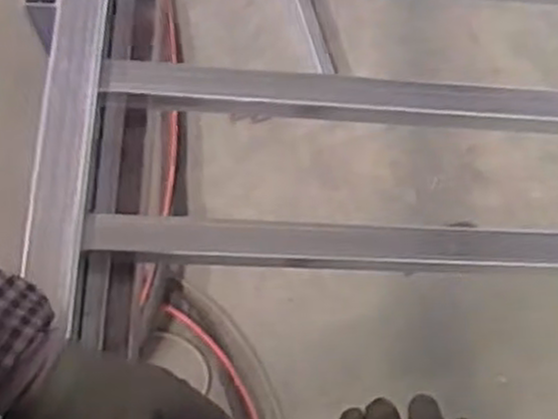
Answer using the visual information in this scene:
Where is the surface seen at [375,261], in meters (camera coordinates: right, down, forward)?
(0.076, 0.041, 0.621)

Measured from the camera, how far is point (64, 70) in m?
0.636

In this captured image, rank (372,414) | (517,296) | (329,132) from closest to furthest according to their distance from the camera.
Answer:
1. (372,414)
2. (517,296)
3. (329,132)

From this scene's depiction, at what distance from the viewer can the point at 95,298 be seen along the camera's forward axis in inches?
24.58

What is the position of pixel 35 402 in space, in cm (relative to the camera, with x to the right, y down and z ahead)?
(-14.1, 11.2, 45.7)

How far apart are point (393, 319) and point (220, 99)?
0.915 metres

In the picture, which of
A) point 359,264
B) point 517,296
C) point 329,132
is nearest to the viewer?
point 359,264

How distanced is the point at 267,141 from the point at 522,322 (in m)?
0.612

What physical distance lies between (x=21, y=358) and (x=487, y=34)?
154.5cm

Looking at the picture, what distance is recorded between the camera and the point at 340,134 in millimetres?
1602

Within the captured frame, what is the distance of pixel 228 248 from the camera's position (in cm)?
60.6

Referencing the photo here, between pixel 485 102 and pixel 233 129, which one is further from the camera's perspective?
pixel 233 129

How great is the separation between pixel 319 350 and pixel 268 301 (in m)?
0.131

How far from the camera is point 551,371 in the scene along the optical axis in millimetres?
1400

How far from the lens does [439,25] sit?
179.6 centimetres

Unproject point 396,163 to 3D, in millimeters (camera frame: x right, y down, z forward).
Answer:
(254, -99, 1694)

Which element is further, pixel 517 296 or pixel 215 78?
pixel 517 296

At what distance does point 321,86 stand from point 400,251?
15.2 centimetres

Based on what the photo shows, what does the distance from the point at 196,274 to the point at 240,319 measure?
0.118 metres

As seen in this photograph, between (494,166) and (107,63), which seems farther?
(494,166)

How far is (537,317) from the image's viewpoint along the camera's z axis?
144.5 cm

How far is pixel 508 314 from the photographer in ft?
4.761

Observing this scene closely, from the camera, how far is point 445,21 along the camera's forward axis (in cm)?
178.8
